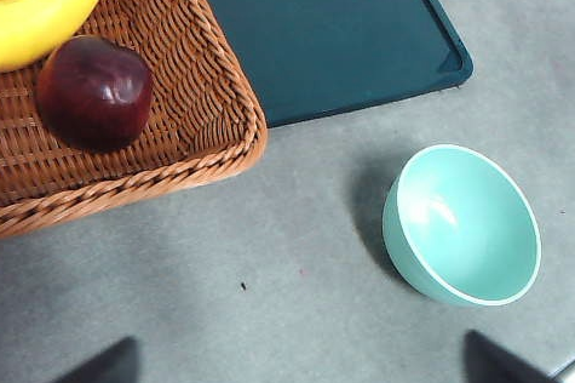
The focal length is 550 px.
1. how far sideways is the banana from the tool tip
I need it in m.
0.164 m left
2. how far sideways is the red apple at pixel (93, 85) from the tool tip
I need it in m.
0.111 m left
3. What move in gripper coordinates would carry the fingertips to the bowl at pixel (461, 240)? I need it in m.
0.125 m right; 0.100 m down; 0.298 m forward
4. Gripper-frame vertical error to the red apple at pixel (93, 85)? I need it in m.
0.034 m up
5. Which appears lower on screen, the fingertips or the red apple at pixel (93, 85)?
the fingertips
